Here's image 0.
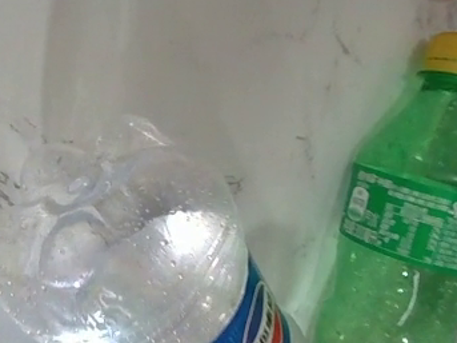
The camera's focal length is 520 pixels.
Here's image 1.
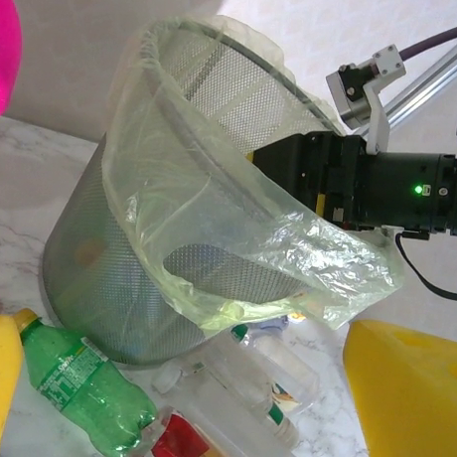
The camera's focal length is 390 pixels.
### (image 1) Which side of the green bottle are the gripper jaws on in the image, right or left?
right

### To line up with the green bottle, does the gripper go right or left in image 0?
right

